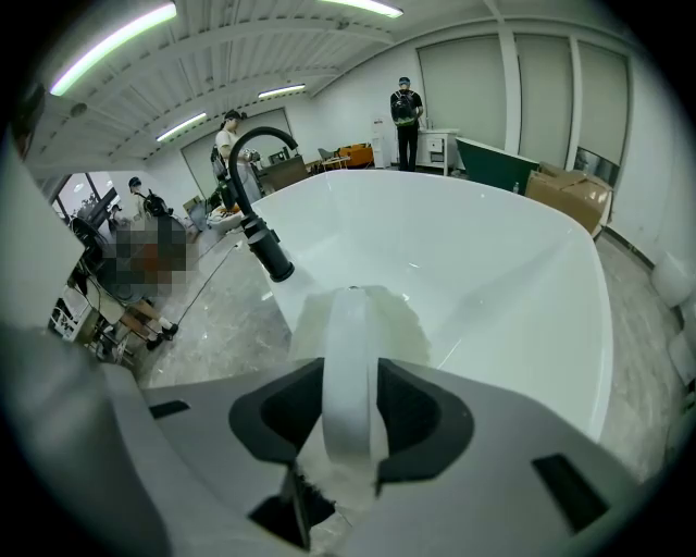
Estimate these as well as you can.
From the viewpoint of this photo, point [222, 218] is 2.446 m away.
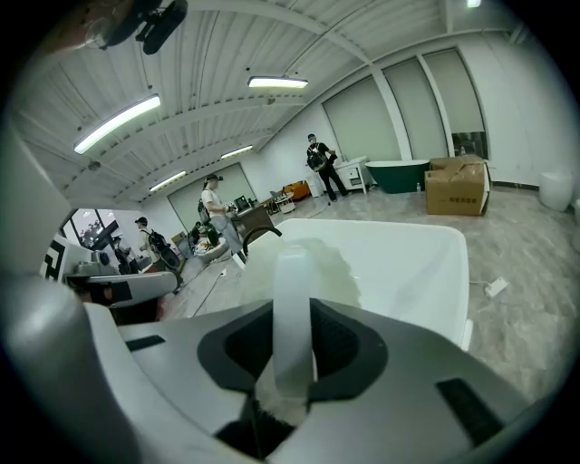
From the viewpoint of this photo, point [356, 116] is 2.531 m away.
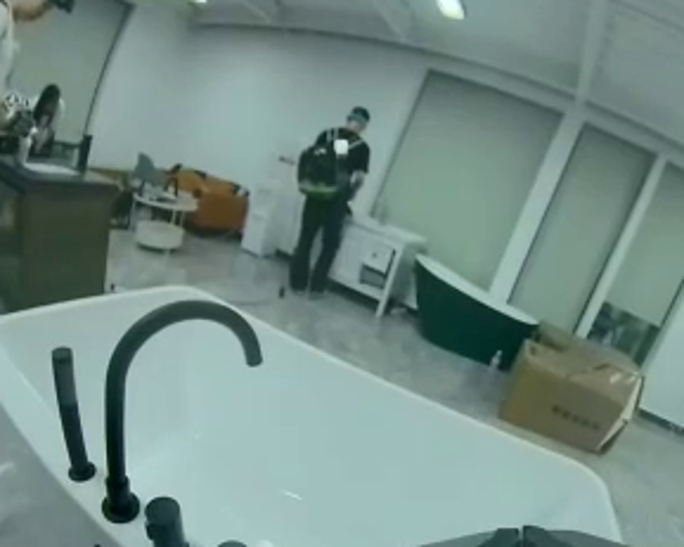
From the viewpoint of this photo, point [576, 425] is 1.791 m away.
